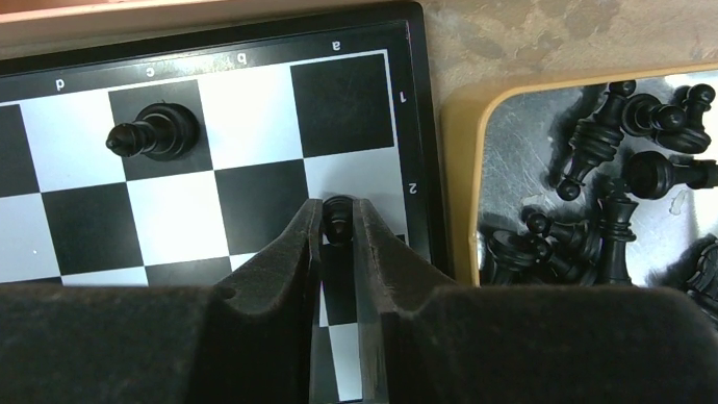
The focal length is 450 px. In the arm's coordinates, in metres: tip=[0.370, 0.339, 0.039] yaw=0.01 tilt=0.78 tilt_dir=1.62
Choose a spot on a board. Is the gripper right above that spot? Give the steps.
Board: pixel (23, 206)
Going straight down, the gripper lands at: (337, 207)
Gap right in the image ≈ -0.112 m
Gap up in the image ≈ -0.002 m
Image right, in the arm's axes = (cos(yaw), sin(yaw)) = (cos(0.01), sin(0.01)) = (1.000, 0.010)
Image up, in the arm's axes = (-sin(yaw), cos(yaw)) = (-0.010, 1.000)
Move = gap right × image right + gap up × image up = -0.112 × (1.000, 0.010) + (-0.002) × (-0.010, 1.000) = (-0.112, -0.003) m
New position = tip + move = (0.370, 0.339) + (-0.112, -0.003) = (0.258, 0.336) m
Distance to move = √((-0.112)² + (-0.003)²) = 0.112 m
Lined up (within 0.02 m)? 0.112 ≥ 0.02, so no
